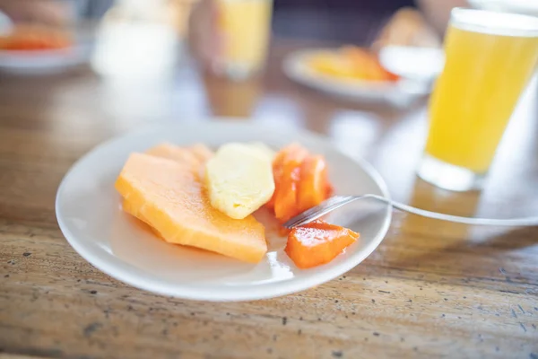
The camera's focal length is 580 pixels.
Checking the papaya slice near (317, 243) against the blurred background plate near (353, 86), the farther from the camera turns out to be the blurred background plate.
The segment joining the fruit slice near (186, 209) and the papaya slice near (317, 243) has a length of 86 mm.
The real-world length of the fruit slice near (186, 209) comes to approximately 104 mm.
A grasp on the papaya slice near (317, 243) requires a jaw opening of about 27 mm.
